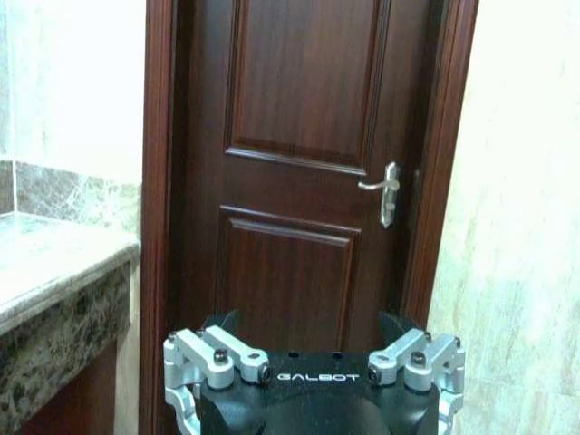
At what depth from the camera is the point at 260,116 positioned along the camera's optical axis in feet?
2.994

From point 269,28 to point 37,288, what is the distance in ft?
2.437

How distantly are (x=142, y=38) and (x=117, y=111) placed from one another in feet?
0.560

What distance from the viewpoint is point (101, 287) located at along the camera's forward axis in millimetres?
754

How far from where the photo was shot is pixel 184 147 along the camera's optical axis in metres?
0.909

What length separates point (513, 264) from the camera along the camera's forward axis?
813 mm

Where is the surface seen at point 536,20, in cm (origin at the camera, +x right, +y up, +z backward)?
(60.5, 37.7, -74.4)

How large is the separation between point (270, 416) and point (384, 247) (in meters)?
0.861

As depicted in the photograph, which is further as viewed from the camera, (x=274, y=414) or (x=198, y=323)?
(x=198, y=323)

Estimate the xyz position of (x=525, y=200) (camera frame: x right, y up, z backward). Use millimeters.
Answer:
(620, 40, -793)

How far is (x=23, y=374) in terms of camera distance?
1.800ft

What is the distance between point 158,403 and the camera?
941 millimetres

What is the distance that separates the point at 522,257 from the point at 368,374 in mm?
901

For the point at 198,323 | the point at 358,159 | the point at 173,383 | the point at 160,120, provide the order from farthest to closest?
the point at 198,323, the point at 358,159, the point at 160,120, the point at 173,383

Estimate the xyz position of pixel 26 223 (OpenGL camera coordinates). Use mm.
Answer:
(-757, -6, -832)

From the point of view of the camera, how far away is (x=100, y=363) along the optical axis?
88.6 cm

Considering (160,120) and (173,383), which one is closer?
(173,383)

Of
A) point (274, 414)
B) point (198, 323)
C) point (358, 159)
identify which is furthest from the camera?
point (198, 323)

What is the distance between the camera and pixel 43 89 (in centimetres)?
85.9

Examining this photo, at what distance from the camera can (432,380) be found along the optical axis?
130mm

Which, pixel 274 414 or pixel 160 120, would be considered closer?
pixel 274 414

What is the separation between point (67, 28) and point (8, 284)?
57.7cm

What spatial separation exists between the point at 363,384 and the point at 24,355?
0.686 metres
